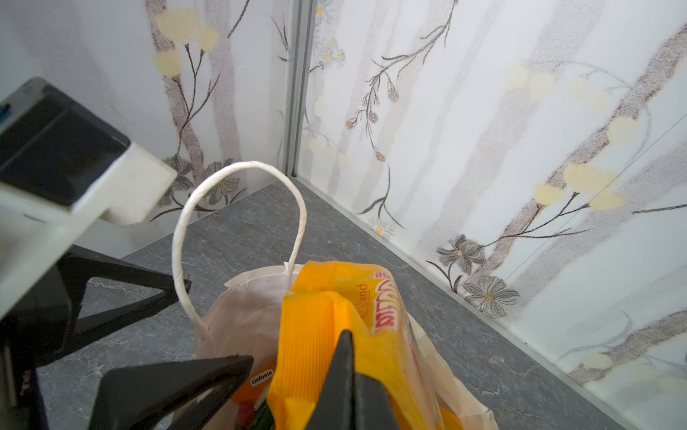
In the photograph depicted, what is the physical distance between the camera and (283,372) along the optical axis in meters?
0.078

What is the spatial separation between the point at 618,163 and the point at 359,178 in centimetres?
45.5

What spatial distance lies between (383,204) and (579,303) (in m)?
0.418

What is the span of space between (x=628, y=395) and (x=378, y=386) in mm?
719

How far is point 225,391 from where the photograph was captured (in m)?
0.136

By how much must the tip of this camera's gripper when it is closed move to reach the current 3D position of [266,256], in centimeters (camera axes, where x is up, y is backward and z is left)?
(-4.6, -40.3, 17.6)

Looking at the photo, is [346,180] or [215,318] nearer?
[215,318]

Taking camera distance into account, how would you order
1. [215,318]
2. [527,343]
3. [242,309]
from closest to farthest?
[215,318] < [242,309] < [527,343]

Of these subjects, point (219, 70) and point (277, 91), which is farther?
point (277, 91)

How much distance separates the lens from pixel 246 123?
21.36 inches

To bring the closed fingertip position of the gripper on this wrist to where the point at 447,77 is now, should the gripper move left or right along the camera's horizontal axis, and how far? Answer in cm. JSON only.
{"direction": "right", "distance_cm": 16.7}

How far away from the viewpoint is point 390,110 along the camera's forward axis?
1.653 ft

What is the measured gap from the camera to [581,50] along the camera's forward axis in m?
0.327

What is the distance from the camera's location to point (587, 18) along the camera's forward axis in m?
0.313

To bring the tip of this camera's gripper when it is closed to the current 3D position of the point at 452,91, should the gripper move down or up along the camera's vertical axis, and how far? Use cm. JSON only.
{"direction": "up", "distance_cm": 24.0}

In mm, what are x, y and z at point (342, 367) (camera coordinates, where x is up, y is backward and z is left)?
(-45, -73, 3)

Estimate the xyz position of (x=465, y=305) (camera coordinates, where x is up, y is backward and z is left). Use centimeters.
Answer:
(-21.2, -55.7, -25.9)

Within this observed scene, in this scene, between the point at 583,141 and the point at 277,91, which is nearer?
the point at 583,141

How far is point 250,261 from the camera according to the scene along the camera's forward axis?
1.581 ft

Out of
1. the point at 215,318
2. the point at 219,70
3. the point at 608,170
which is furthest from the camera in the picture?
the point at 219,70

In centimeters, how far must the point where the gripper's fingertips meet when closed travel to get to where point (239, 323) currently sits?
15.3

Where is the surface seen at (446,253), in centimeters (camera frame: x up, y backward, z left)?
(-10.1, -56.4, -21.6)

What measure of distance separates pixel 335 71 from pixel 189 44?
26.9 cm

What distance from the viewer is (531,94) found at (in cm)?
37.4

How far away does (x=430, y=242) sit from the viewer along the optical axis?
0.576 metres

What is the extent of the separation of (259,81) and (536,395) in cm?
78.2

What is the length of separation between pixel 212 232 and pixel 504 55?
60.2 cm
